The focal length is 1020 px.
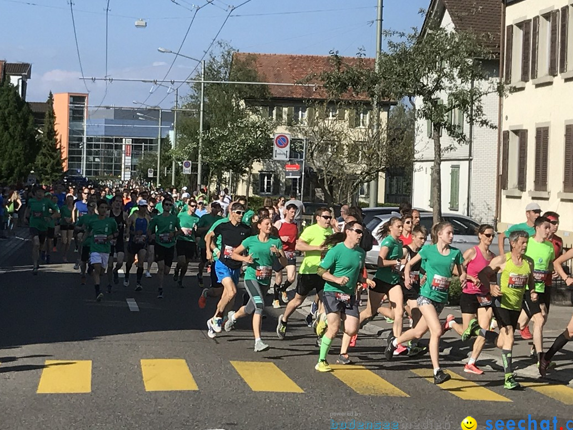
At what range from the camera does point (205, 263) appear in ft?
74.3

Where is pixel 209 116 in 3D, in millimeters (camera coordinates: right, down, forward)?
(-4561, -5851, 60824)

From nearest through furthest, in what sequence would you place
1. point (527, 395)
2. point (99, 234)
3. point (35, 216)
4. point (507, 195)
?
1. point (527, 395)
2. point (99, 234)
3. point (35, 216)
4. point (507, 195)

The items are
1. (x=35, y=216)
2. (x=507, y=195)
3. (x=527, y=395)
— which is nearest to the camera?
(x=527, y=395)

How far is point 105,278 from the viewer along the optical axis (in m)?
21.6

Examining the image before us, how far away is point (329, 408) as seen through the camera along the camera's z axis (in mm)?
9008

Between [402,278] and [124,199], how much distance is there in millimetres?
22464

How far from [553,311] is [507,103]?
40.2 feet

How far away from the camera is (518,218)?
28228mm

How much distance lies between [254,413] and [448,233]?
3.56 metres

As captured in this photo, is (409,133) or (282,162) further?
(282,162)

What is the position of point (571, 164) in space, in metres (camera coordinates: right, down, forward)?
(6.90, -1.23, 24.76)

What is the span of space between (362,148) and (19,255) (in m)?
13.3

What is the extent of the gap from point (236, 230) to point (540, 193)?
14597 mm

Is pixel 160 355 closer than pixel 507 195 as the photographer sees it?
Yes

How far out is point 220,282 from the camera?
1400cm

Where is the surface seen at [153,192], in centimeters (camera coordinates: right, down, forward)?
(-675, -115, 5174)

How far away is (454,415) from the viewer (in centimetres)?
892

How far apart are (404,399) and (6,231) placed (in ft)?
98.3

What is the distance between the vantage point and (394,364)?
12.3m

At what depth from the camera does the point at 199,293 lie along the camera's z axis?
19429mm

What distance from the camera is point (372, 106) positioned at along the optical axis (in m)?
24.8

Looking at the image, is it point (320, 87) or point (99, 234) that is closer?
point (99, 234)
